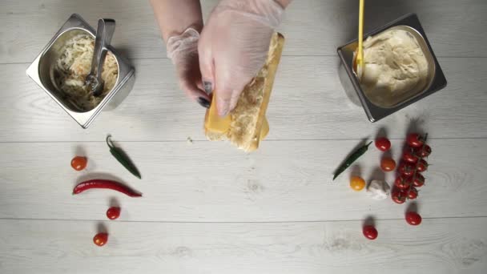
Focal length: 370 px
The width across the red chili pepper at x=106, y=186 works out to 0.018 m.
The width across the stainless steel container at x=52, y=57 works out to 0.174 m.
The width across the green chili pepper at x=122, y=158 works out to 0.022 m.
The actual distance between the transparent plastic glove at x=187, y=65 and the baguette bread at x=247, y=106 is close to 0.142 m.
The Euclidean distance from the green chili pepper at x=122, y=158 to the red chili pepper at x=106, y=186 measures 0.068 m.
Relative to the camera, the transparent plastic glove at x=187, y=65 sits at a depth of 0.696 m.
